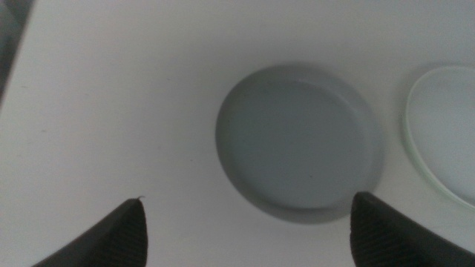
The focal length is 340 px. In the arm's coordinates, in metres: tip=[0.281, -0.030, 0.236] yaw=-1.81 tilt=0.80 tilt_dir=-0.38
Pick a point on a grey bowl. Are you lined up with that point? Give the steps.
Grey bowl: at (297, 141)
Spot straight below the gripper: (216, 257)
Gap right in the picture ≈ 0.092 m
Gap up in the picture ≈ 0.119 m
Picture right, in the arm's axes = (cos(yaw), sin(yaw)) = (cos(-1.81), sin(-1.81)) = (-0.237, -0.972)
Picture up, in the arm's axes = (-sin(yaw), cos(yaw)) = (0.972, -0.237)
Move = gap right * picture right + gap up * picture up = 0.092 * (-0.237, -0.972) + 0.119 * (0.972, -0.237) = (0.094, -0.118) m
Goal = tip + move = (0.281, -0.030) + (0.094, -0.118) = (0.375, -0.148) m
Distance to move = sqrt(0.094^2 + (-0.118)^2) = 0.151 m
Lined up (within 0.02 m)? 0.151 >= 0.02, so no
